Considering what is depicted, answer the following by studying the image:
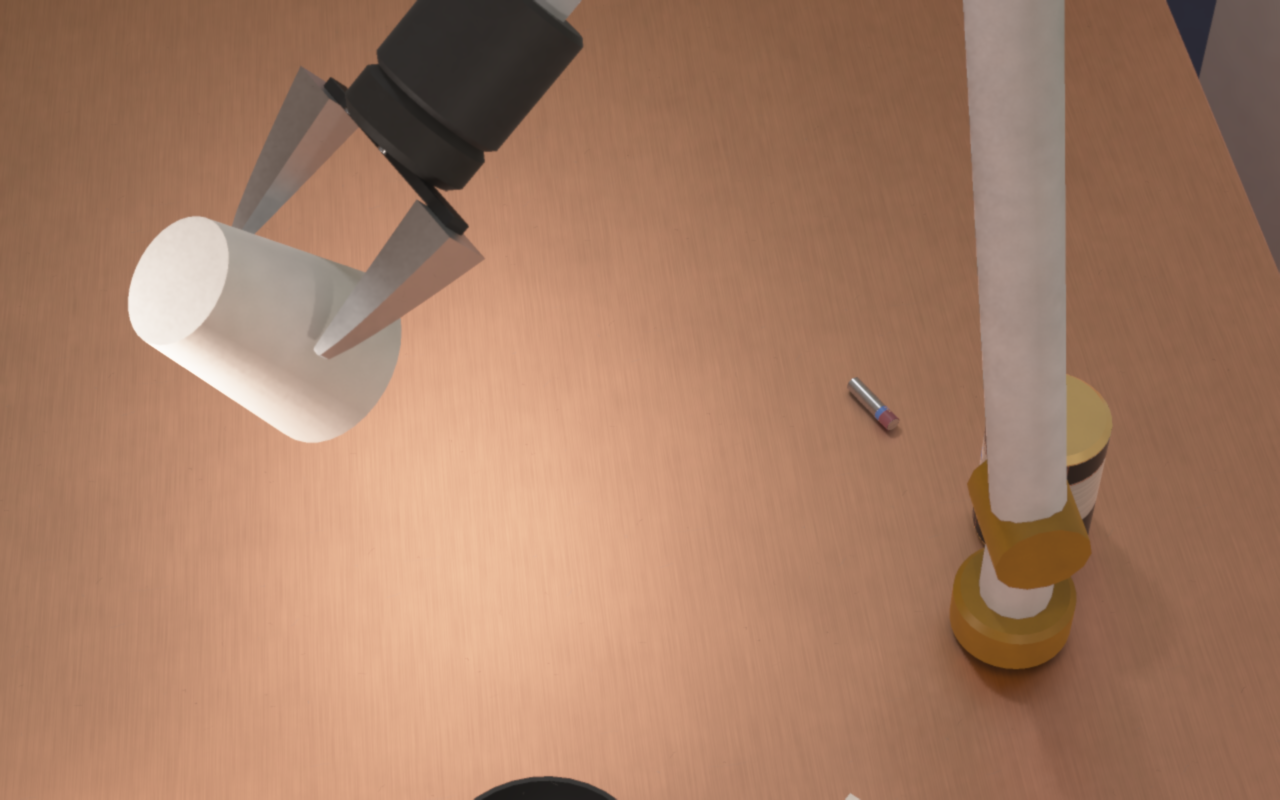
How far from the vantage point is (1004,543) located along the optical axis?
1.216 meters

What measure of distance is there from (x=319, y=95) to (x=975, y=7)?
1.009ft

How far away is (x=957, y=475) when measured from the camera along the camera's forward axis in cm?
140.1

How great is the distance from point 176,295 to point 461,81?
159 millimetres

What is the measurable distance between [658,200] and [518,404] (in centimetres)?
21.3

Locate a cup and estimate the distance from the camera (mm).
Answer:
(259, 326), 963 mm

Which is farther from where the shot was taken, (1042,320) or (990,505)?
(990,505)

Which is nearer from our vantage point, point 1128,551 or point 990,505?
point 990,505

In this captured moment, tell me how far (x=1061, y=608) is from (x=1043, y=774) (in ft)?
0.330

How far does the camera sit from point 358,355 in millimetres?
1002

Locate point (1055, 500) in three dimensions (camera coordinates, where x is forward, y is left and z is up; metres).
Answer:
(1.205, -0.232, -0.056)

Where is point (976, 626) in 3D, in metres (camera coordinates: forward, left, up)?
(1.288, -0.201, -0.135)

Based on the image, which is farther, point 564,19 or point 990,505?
point 990,505

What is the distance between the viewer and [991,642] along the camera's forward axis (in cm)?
128.7

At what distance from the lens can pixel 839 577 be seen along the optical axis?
1.353m

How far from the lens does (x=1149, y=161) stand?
5.186 feet

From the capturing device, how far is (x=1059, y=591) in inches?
51.16

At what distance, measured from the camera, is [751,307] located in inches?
59.06
